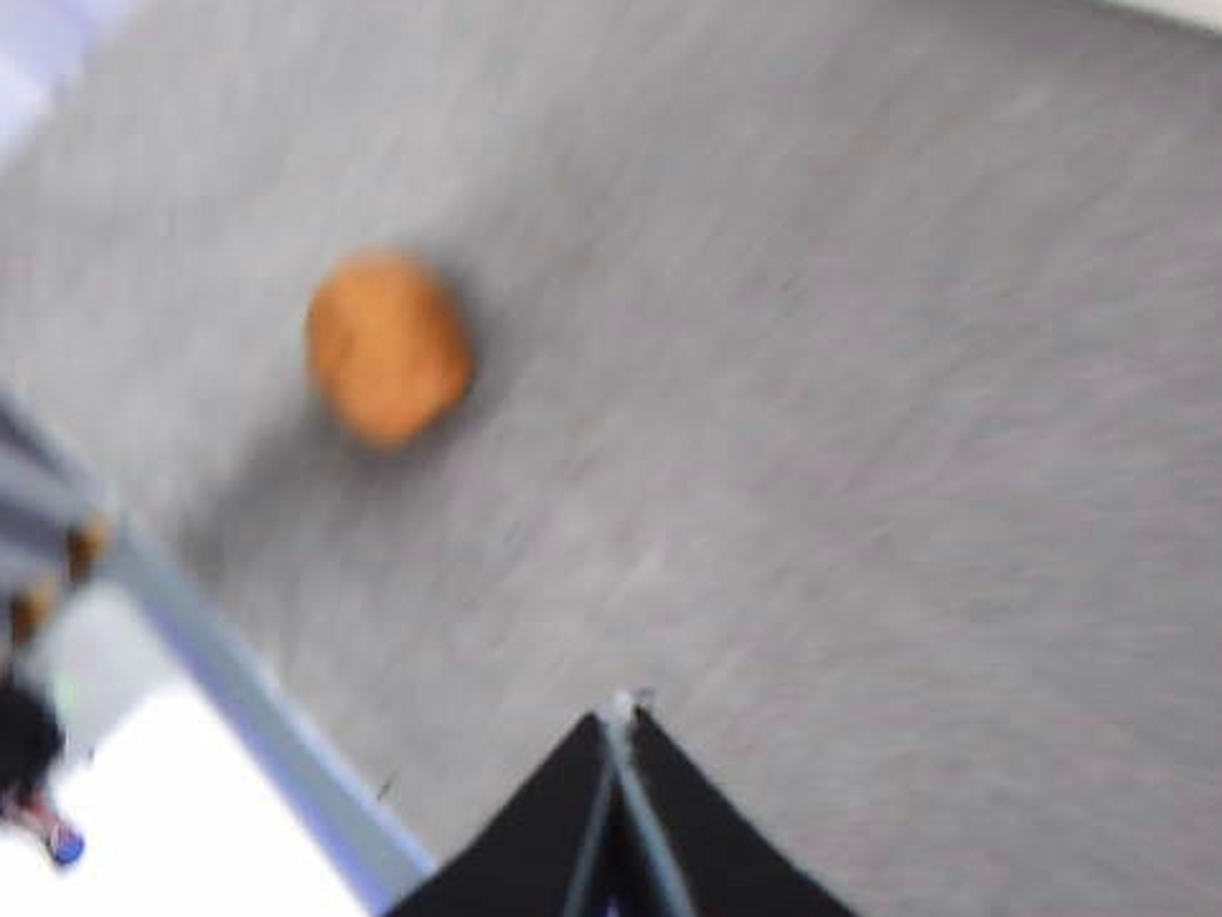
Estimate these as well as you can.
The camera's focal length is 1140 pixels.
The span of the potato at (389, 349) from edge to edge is 7.3 cm.
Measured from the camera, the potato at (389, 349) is 45.8 cm away.
